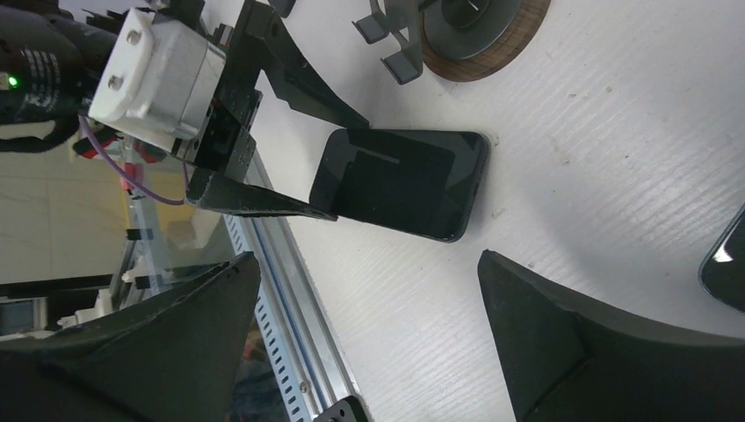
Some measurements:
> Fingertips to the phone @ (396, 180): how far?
Around 5.0 in
